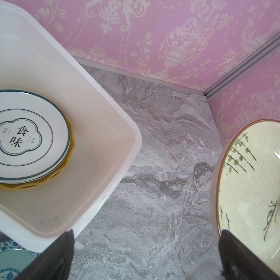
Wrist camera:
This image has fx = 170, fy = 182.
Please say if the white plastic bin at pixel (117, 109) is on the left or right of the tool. left
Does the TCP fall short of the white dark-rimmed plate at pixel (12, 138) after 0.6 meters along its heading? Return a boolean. false
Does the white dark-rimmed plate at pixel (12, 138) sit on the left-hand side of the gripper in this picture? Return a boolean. true
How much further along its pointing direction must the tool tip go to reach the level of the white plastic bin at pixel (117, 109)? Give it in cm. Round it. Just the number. 24
